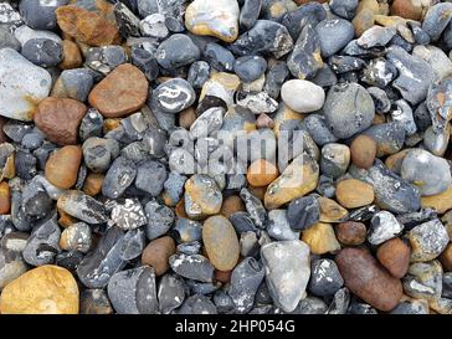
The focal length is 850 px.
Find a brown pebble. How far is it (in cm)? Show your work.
Pixel: (368, 278)
Endpoints: (339, 252), (396, 304)
Apparent size = √((396 - 339)² + (304 - 252)²) = 77 px
Real size ≈ 5.8 cm
Distance = focal length × real size / apparent size = 850 × 5.8 / 77 = 64.0 cm
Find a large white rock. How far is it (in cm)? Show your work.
Pixel: (18, 86)
Endpoints: (13, 50), (22, 119)
Apparent size = √((22 - 13)² + (119 - 50)²) = 70 px
Real size ≈ 5.6 cm
Distance = focal length × real size / apparent size = 850 × 5.6 / 70 = 68.0 cm
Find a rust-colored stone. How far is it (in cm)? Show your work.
Pixel: (121, 92)
Endpoints: (94, 107), (144, 76)
Apparent size = √((144 - 94)² + (107 - 76)²) = 59 px
Real size ≈ 4.7 cm
Distance = focal length × real size / apparent size = 850 × 4.7 / 59 = 67.7 cm
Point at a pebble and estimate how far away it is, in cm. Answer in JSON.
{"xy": [41, 293], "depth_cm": 61.6}
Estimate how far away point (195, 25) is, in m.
0.695
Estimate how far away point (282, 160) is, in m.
0.663
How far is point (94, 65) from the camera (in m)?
0.688
